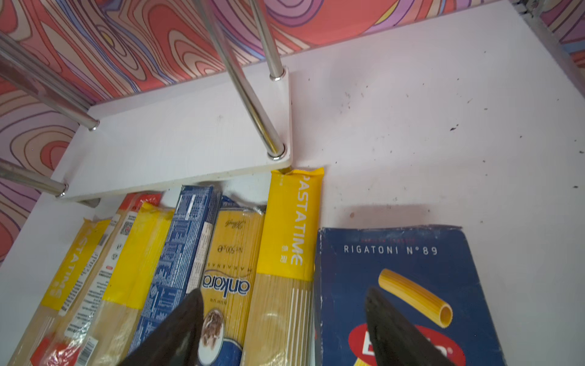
On the screen, to get to the red-ended packet at pixel (58,351), which vertical direction does the Barilla box at pixel (183,256) need to take? Answer: down
On which side of the gripper's jaws does the Barilla box at pixel (183,256) appear in the photo, left or right? Answer: left
Toward the Barilla box at pixel (183,256): must the red-ended packet at pixel (58,351) shift left or right in the frame? Answer: right
Would moving the gripper ahead by 7 centimeters carry its fingertips past the Barilla box at pixel (183,256)? Answer yes or no. Answer: no
